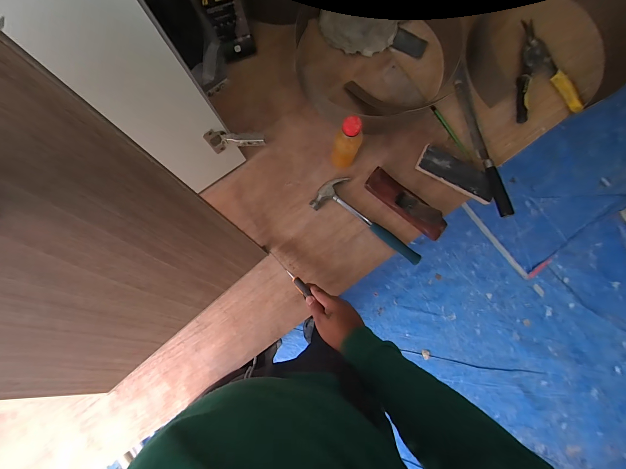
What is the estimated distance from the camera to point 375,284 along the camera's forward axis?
1.23m

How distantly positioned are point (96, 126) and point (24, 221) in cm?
13.3

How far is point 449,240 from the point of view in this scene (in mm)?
1259

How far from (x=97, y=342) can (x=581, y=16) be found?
3.827ft

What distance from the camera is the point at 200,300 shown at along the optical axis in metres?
0.59

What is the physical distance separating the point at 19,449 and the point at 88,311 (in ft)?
1.47

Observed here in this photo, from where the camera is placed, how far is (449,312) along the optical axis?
1223 mm

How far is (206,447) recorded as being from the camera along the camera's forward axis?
22.5 centimetres

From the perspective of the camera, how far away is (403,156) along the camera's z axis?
63.6cm

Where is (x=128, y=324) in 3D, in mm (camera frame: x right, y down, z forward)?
(-318, 156, 493)

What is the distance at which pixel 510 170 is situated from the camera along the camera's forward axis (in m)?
1.38

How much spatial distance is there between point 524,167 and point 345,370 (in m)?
1.42

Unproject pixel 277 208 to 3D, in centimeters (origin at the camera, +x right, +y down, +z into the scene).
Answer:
(-7.8, -5.6, 61.9)

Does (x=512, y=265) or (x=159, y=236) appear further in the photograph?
(x=512, y=265)

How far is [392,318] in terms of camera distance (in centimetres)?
122.8

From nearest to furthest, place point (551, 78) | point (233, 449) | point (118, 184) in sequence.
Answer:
point (233, 449), point (118, 184), point (551, 78)

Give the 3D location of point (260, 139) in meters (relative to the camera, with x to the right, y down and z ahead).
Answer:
(-0.093, -0.167, 0.503)

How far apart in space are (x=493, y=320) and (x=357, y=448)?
1.22 metres

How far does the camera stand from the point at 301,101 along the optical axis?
0.64m

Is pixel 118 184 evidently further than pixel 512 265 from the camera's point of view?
No

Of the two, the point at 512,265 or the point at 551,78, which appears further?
the point at 512,265

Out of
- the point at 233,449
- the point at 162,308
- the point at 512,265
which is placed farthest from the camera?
the point at 512,265

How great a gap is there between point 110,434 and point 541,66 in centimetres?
121.9
